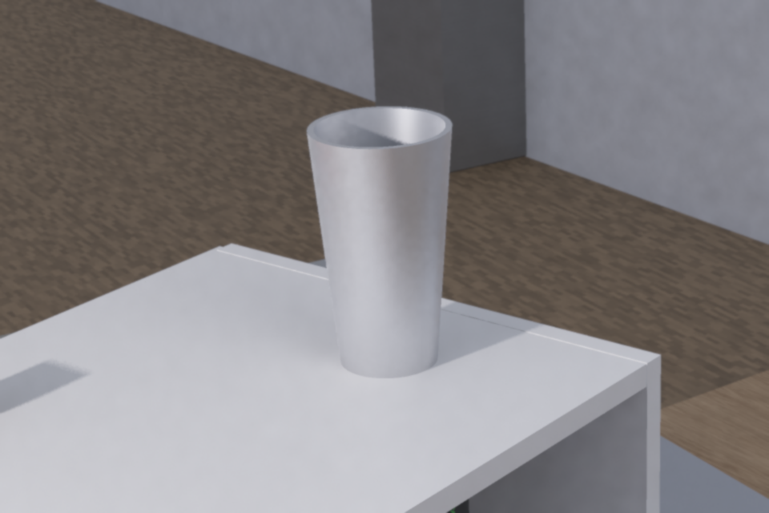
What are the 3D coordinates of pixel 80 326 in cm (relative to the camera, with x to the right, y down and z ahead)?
(-15.2, 3.5, 103.1)

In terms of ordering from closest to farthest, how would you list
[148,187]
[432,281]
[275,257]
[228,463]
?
1. [228,463]
2. [432,281]
3. [275,257]
4. [148,187]

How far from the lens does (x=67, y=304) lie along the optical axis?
353.7cm

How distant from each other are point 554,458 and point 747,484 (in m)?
0.834

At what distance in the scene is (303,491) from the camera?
2.793ft

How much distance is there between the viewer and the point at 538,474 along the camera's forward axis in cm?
102.4

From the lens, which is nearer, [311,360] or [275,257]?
[311,360]

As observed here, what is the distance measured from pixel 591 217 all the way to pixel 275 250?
0.596 m

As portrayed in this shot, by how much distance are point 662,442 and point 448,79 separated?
2.836 m

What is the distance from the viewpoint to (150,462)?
0.883m

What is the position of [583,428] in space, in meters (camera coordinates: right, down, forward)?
(0.096, 0.083, 0.996)

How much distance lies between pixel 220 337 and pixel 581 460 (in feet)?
0.612

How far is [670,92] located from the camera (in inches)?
149.55

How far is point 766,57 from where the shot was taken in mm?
3570

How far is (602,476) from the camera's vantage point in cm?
99.8

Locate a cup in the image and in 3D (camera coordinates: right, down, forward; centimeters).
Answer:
[384, 232], at (0.0, -1.1, 92.4)

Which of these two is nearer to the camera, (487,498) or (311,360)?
(311,360)

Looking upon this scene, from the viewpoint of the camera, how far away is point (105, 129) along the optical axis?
450.9 cm
